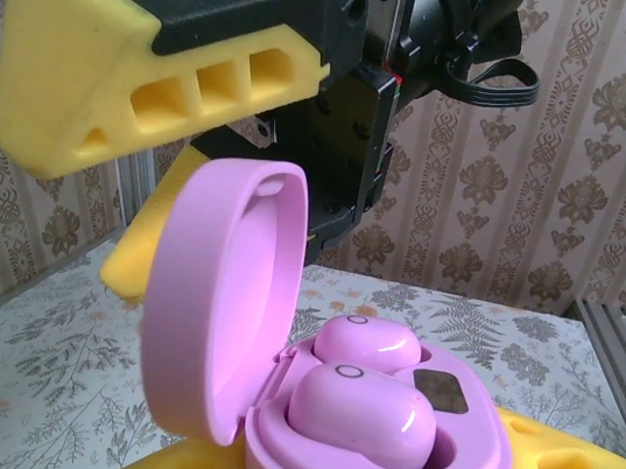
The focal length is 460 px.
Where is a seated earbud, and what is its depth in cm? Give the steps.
Location: (345, 406)
Edges: (296, 386), (434, 440)
Apparent size = sqrt((434 - 296)**2 + (440 - 386)**2) = 148 px
Actual size ~ 2.0 cm
Distance = focal length * actual size / apparent size = 460 * 2.0 / 148 = 6.2 cm
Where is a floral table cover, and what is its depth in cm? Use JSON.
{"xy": [71, 421], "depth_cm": 39.1}
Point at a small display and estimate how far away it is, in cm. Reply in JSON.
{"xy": [441, 389], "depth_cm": 7.6}
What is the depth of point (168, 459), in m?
0.067
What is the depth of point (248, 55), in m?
0.087
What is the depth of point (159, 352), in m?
0.051
